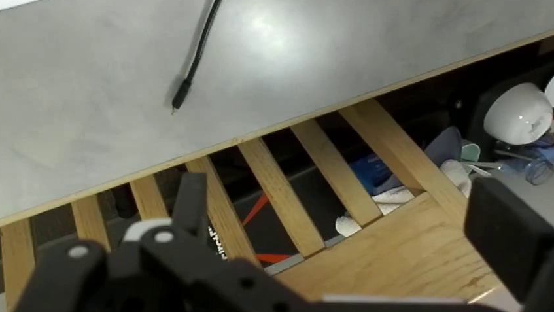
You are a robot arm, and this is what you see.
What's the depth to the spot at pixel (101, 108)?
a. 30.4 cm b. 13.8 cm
a
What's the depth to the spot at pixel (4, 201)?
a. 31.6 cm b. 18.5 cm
a
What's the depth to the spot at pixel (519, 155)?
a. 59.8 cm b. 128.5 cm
b
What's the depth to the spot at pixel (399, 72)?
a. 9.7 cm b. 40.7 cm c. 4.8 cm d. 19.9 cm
b
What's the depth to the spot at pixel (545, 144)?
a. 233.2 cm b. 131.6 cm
b
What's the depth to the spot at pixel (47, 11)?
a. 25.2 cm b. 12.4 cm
a
